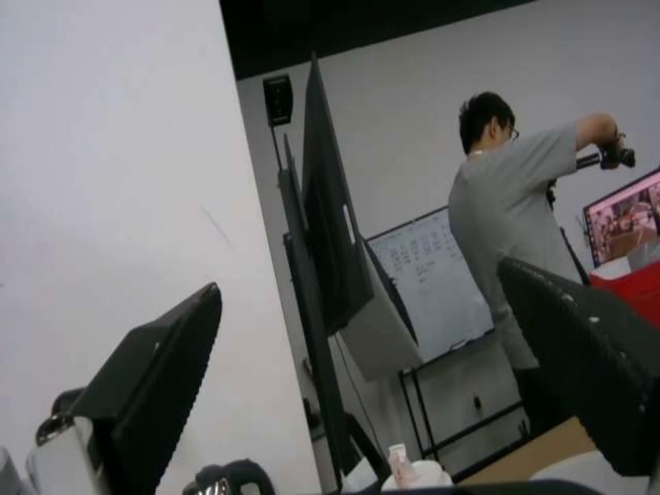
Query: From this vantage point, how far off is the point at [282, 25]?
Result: 3.33 meters
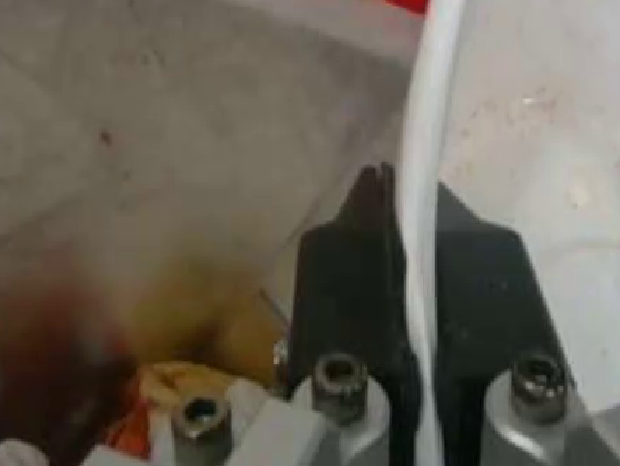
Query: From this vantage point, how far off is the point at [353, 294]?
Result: 0.11 meters
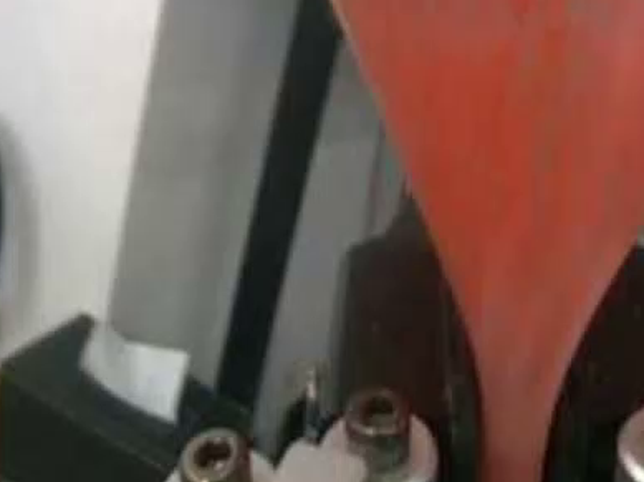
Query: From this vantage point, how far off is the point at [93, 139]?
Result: 0.82 meters
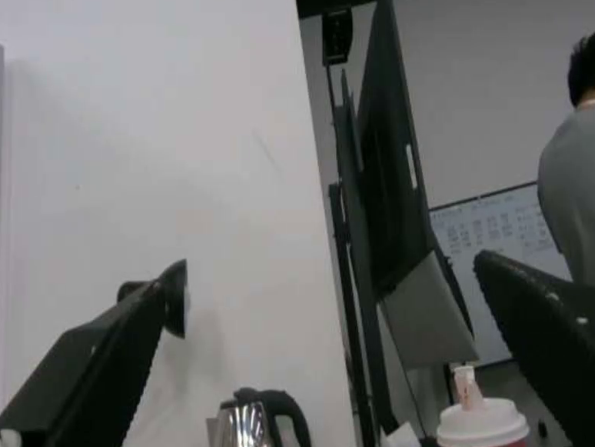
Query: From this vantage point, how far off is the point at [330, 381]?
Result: 0.84 meters
